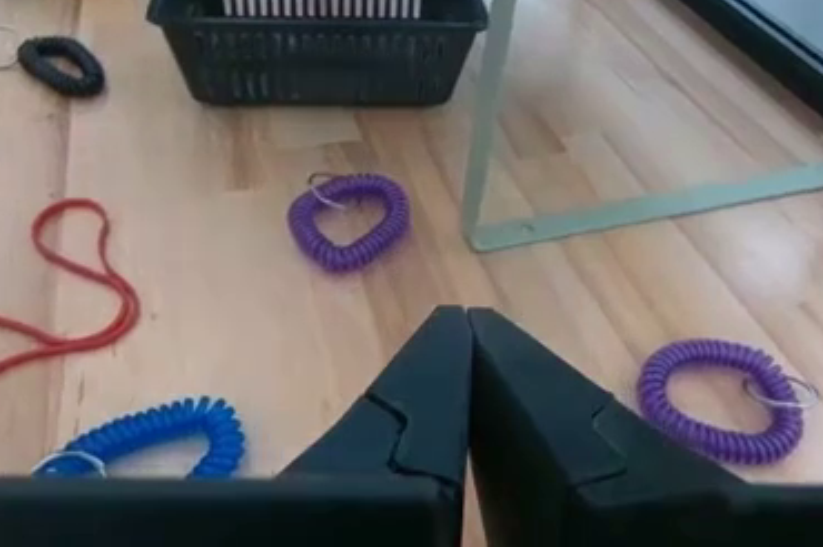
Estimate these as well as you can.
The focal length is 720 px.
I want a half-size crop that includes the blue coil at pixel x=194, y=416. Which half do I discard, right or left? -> Right
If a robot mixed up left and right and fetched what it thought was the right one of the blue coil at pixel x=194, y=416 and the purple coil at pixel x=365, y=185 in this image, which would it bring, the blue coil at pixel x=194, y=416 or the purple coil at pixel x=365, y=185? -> The blue coil
